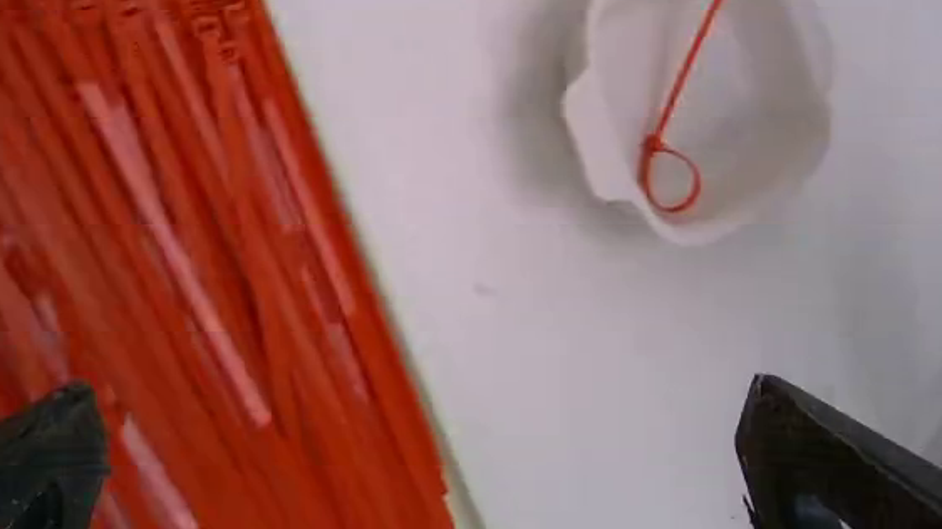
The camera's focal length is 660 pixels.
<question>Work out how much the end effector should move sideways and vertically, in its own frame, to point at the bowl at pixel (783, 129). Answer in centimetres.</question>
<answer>22.8 centimeters right, then 8.0 centimeters down</answer>
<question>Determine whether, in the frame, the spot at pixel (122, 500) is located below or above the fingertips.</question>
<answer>below</answer>
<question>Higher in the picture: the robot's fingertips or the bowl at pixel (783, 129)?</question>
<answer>the bowl at pixel (783, 129)</answer>
